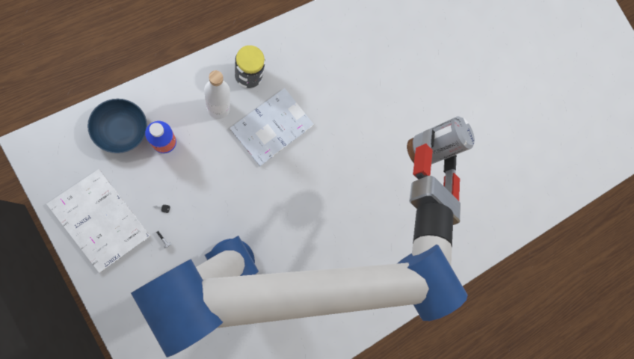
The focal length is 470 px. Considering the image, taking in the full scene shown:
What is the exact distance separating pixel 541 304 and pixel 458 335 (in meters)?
0.425

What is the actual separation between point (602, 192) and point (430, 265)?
0.965 metres

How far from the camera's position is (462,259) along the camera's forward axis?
1300 mm

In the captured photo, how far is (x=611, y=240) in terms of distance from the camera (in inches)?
86.45

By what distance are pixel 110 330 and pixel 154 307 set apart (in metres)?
0.636

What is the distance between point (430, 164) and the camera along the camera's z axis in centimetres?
89.3

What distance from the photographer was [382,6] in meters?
1.364

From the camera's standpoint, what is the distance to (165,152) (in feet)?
3.862

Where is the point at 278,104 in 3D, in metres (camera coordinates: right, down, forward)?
(-0.104, -0.202, 1.252)

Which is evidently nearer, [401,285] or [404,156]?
[401,285]

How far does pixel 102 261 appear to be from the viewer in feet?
3.667

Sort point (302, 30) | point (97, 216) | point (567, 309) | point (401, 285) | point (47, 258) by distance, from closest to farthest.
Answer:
point (401, 285) < point (97, 216) < point (302, 30) < point (47, 258) < point (567, 309)

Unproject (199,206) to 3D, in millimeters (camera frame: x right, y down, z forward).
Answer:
(-301, 70, 1188)

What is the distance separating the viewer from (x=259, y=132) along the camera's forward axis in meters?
1.232

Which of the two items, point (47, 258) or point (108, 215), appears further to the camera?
point (47, 258)

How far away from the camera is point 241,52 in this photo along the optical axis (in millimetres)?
1142

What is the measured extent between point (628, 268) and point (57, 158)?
2399 mm

